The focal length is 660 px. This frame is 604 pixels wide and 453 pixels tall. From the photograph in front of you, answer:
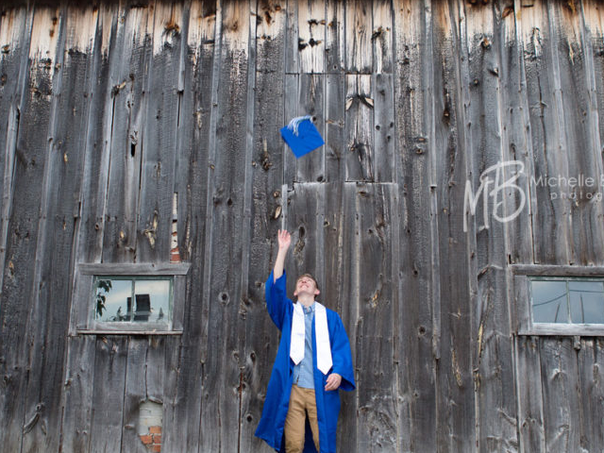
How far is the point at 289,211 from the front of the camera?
597cm

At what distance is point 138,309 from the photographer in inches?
233

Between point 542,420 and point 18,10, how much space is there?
619 cm

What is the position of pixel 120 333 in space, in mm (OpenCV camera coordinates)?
(-1551, 916, 5815)

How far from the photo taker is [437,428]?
18.0 feet

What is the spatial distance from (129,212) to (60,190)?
680 mm

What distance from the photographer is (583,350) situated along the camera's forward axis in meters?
5.55

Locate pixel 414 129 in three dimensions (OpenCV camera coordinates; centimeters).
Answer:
(105, -90, 608)

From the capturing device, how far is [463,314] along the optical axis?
18.6 ft

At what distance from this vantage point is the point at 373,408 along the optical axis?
5.57 meters

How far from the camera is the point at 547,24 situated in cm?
626

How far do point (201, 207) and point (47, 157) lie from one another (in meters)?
1.52

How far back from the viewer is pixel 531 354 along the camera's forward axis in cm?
557

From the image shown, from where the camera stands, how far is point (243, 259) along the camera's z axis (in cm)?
588

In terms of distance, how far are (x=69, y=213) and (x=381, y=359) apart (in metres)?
3.07

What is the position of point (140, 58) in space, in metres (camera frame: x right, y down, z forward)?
(-1.55, -1.61, 6.43)

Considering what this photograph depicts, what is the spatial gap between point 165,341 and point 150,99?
7.40ft

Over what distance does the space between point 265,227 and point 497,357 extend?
2.30m
